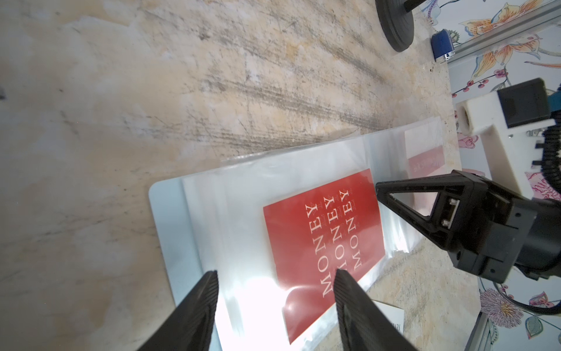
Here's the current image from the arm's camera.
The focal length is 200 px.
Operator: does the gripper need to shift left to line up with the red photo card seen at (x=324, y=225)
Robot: Nope.
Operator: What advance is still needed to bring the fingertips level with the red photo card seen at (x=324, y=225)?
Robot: Approx. 2.3 inches.
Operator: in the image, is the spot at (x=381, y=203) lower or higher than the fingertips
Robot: Higher.
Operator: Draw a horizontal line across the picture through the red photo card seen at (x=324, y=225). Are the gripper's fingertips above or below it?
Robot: Below.
